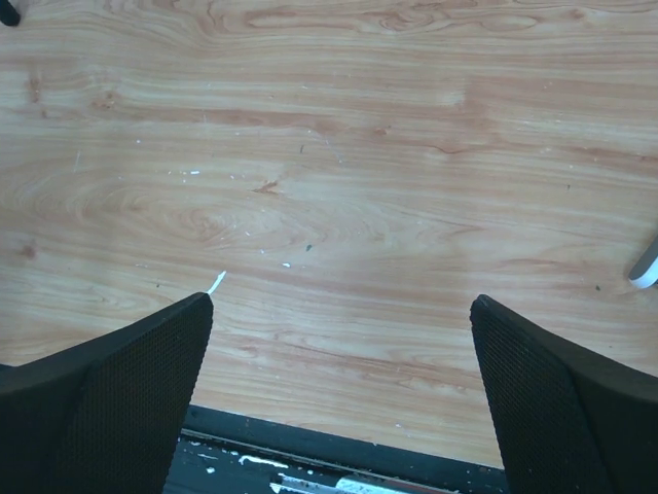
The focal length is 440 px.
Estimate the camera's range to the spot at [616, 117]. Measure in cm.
Somewhere near 33.0 centimetres.

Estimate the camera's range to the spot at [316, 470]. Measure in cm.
Somewhere near 37.8 centimetres.

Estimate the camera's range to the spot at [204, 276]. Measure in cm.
Somewhere near 41.3 centimetres.

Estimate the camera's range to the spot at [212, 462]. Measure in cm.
Somewhere near 40.2 centimetres.

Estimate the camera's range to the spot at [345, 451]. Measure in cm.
Somewhere near 37.7 centimetres.

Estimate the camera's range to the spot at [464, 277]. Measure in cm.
Somewhere near 35.4 centimetres.

